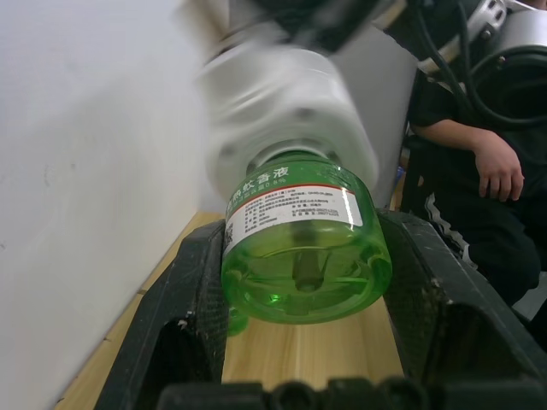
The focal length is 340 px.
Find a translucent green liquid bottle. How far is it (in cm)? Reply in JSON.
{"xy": [329, 277], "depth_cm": 8.1}
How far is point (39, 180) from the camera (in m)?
0.275
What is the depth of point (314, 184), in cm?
8.0
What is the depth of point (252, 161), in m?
0.110
